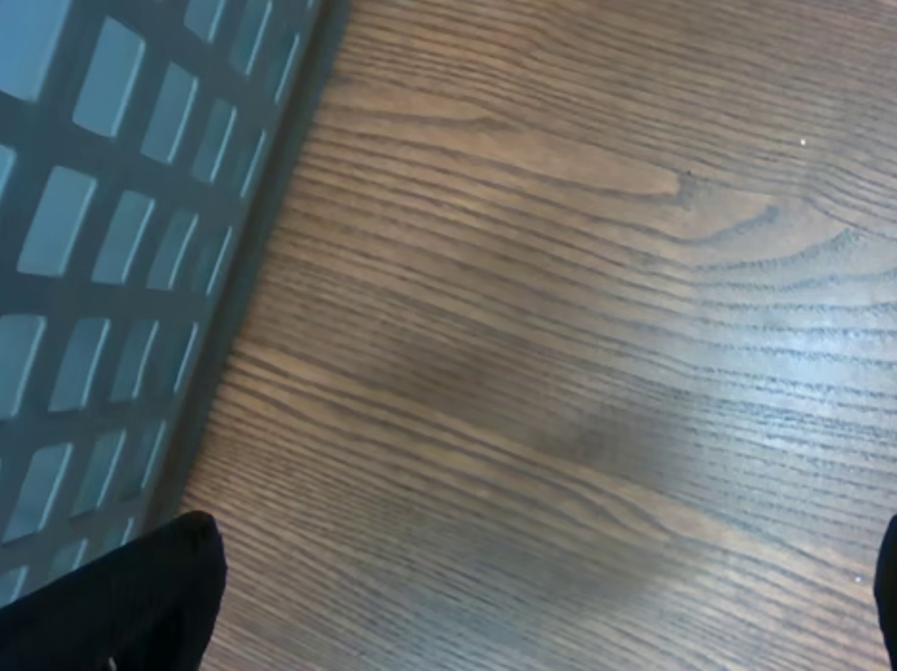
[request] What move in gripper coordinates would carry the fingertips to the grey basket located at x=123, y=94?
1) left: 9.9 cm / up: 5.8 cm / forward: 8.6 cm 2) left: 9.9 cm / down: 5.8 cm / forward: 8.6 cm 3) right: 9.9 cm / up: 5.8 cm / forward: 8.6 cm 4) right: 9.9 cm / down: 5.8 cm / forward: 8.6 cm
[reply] 1
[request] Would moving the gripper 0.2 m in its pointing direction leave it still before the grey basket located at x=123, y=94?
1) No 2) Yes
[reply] 1
